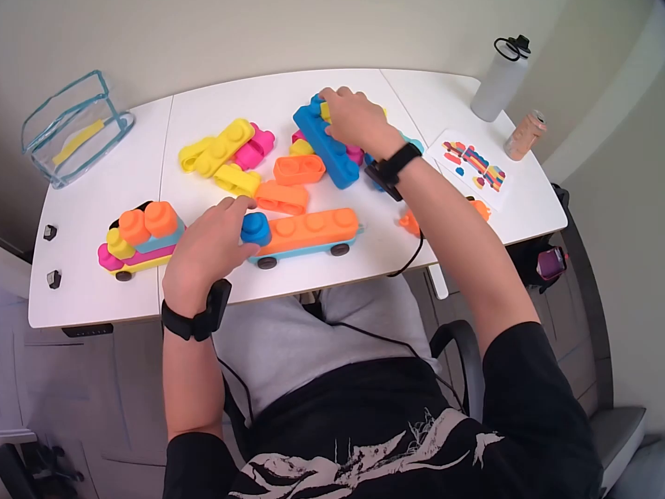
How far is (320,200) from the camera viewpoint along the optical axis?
20.60 inches

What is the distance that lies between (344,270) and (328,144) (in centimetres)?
23.1

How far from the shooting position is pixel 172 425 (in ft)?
0.949

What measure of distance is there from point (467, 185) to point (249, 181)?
18.36 inches

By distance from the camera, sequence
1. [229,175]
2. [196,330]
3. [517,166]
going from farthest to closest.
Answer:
[517,166]
[229,175]
[196,330]

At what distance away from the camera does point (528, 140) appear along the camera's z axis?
568mm

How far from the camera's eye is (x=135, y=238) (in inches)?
13.41

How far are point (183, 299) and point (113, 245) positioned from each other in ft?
0.689

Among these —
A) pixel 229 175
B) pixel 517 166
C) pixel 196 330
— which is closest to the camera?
pixel 196 330

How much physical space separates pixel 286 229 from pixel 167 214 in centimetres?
17.6

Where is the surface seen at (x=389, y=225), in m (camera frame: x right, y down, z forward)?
(0.105, -0.045, 0.515)

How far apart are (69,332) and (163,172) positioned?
1.374 ft

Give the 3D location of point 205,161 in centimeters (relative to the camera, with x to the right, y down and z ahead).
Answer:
(-23.2, -16.4, 47.2)

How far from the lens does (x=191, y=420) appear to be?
0.291 metres

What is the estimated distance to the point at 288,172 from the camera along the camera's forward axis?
0.479 meters

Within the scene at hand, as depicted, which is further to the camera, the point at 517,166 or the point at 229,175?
the point at 517,166

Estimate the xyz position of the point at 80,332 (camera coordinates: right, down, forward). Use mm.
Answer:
(-514, 173, 398)

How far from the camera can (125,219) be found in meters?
0.325

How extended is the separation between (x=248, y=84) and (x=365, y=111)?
0.474m

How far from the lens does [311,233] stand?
0.426m

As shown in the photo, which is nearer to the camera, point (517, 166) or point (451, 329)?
point (451, 329)

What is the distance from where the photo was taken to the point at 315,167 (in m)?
0.513
